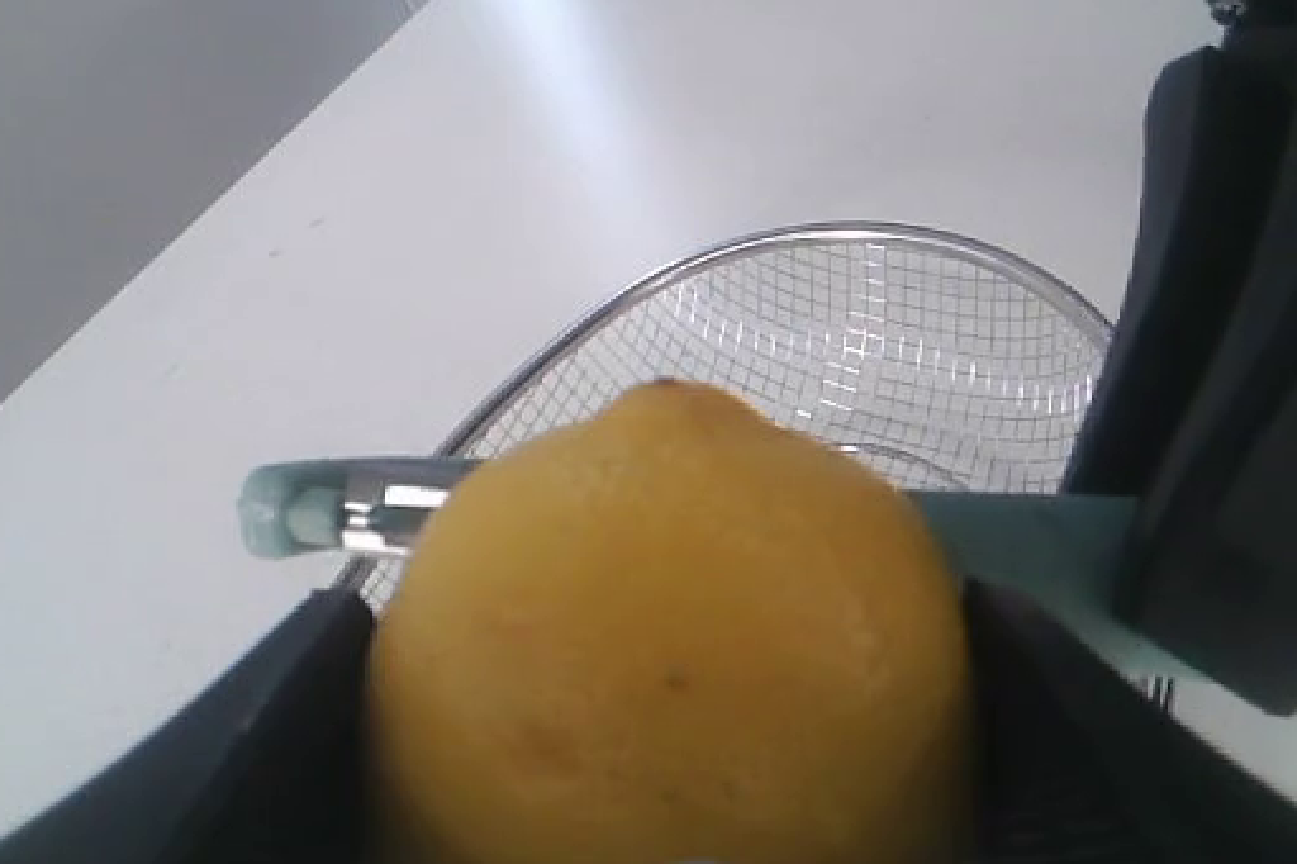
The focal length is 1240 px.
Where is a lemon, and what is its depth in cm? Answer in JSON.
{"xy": [672, 703], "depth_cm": 8.6}
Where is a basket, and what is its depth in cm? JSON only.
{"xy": [915, 348], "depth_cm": 37.7}
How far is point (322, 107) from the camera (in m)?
0.654
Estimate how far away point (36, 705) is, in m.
0.435
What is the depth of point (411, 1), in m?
1.132
